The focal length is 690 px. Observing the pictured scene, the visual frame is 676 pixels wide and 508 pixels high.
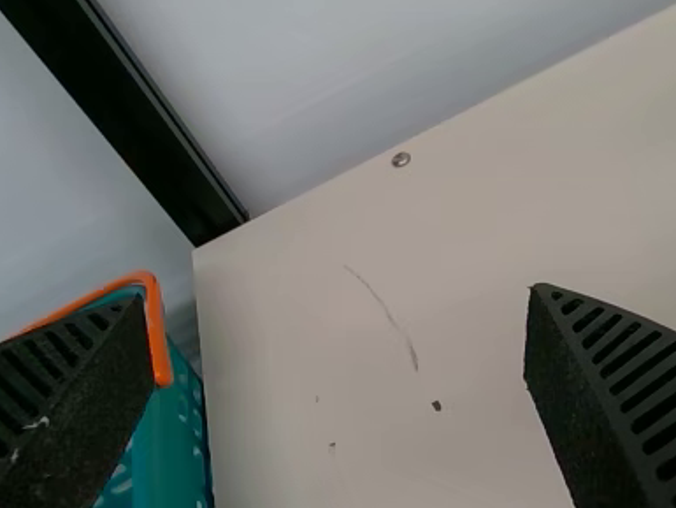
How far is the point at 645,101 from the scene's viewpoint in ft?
1.38

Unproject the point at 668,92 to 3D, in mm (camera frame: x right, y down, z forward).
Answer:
(205, -100, 419)

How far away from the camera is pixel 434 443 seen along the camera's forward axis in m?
0.32

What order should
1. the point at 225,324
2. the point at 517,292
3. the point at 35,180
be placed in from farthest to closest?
the point at 35,180
the point at 225,324
the point at 517,292

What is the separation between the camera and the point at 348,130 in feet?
1.76

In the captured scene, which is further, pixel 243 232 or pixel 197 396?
pixel 243 232

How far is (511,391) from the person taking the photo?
0.32m

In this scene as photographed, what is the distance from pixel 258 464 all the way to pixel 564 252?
0.20 metres

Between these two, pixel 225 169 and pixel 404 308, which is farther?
pixel 225 169

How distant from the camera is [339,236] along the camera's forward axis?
45.3cm

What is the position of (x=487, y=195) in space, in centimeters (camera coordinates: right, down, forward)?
(9.2, -3.5, 42.1)

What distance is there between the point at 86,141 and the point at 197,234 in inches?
3.93

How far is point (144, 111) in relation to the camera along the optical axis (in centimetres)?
45.9

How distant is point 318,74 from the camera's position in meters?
0.51

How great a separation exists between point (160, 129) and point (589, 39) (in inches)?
12.78

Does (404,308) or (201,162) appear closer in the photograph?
(404,308)

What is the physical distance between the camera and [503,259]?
15.03 inches

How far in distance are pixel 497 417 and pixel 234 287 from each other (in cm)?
21.3

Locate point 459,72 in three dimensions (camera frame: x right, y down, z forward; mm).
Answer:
(92, -136, 524)

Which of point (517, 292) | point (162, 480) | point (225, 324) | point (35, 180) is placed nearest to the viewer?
point (162, 480)

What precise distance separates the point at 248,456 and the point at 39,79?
0.946 ft

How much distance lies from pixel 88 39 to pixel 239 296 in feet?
0.58

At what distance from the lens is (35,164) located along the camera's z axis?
0.51 metres
